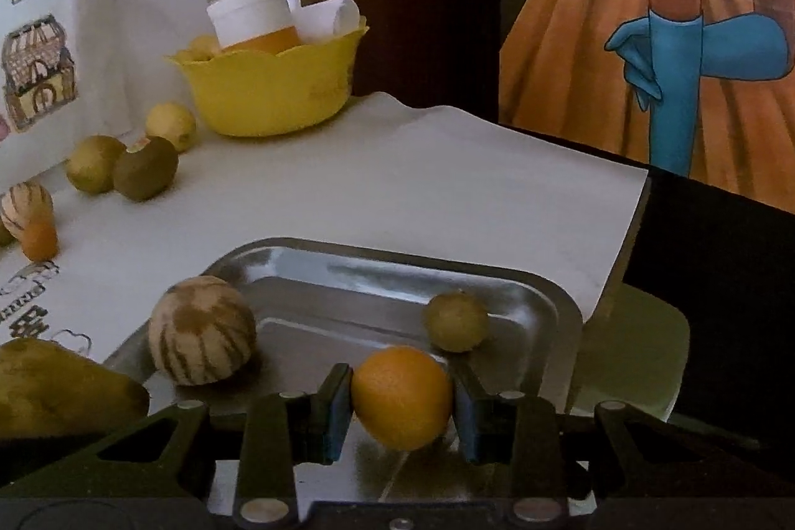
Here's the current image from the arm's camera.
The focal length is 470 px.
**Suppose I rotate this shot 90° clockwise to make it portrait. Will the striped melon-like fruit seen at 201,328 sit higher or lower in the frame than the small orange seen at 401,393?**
higher

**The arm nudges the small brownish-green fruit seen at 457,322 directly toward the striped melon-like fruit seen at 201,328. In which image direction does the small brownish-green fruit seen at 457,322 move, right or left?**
left

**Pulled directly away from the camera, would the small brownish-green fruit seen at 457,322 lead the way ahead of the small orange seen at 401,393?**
yes

